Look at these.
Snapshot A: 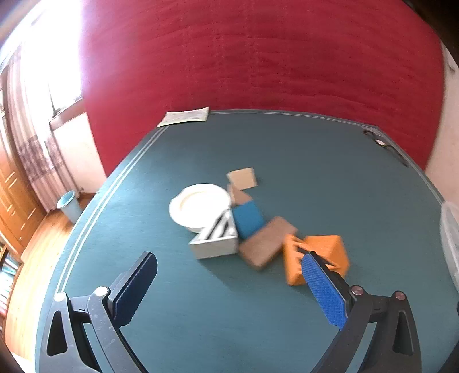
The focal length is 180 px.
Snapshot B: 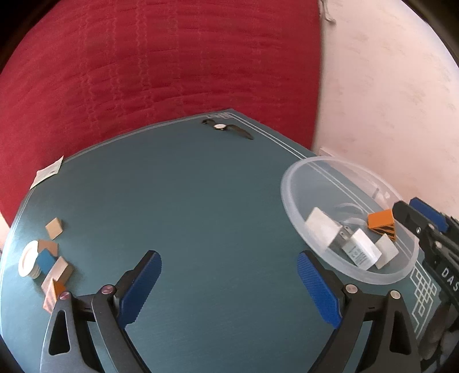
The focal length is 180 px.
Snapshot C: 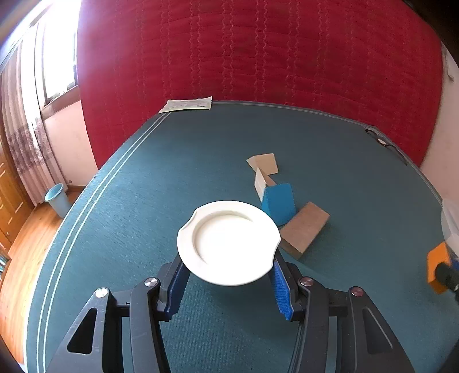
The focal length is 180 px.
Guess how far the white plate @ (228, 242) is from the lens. 11.3 centimeters
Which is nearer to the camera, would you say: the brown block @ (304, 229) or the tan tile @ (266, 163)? The brown block
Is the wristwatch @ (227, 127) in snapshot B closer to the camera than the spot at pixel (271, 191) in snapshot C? No
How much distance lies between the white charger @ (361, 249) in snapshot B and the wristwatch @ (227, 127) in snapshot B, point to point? 40.3 centimeters
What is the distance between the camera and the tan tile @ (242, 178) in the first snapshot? 24.0 centimeters
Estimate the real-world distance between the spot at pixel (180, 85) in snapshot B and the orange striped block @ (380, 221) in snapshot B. 62.8 centimeters
